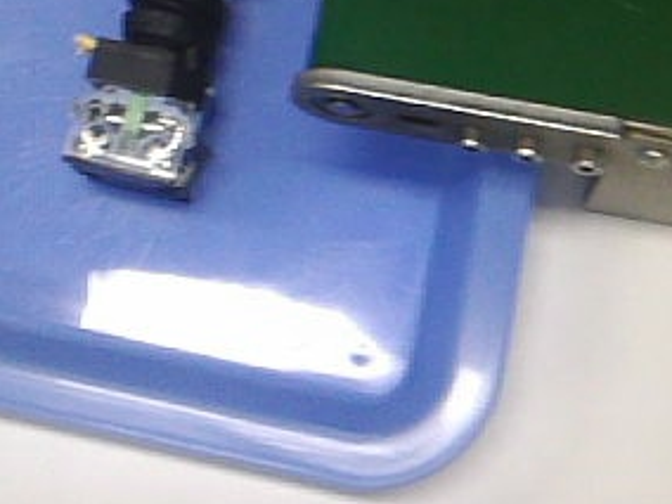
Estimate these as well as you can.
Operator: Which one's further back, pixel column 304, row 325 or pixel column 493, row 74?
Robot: That's pixel column 304, row 325.
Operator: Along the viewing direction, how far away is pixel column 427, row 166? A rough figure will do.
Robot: Approximately 35 cm.
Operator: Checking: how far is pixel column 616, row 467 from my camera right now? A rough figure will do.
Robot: Approximately 32 cm.
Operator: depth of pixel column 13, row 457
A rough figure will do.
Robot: 33 cm.
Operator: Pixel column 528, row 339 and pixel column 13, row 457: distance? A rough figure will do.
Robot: It's about 15 cm.
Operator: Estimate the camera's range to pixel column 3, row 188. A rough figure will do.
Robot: Somewhere near 35 cm.
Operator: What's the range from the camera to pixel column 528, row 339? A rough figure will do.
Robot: Roughly 33 cm from the viewpoint.
